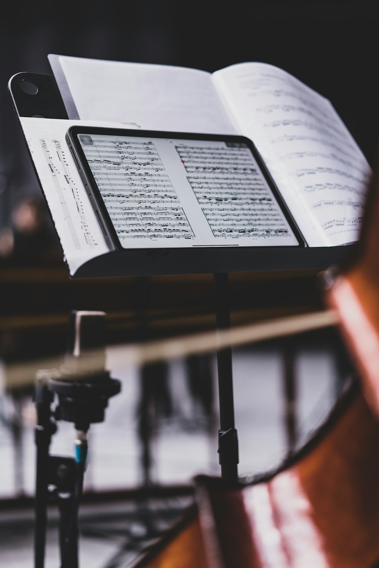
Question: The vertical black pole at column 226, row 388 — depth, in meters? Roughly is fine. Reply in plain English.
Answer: That's 1.3 m.

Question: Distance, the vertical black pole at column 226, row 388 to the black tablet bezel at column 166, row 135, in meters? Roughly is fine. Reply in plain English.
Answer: That's roughly 0.4 m.

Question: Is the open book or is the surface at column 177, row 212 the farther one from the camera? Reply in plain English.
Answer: Looks like the open book.

